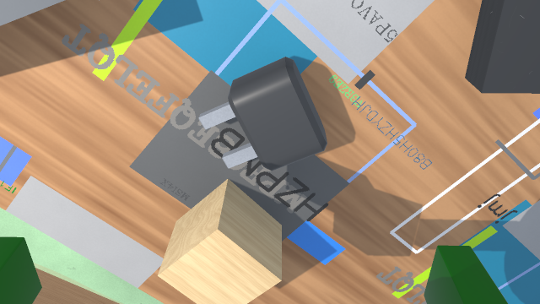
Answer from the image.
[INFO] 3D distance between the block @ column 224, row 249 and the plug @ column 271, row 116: 0.062 m
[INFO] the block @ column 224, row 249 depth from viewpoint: 0.190 m
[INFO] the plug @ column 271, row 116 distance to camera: 0.177 m
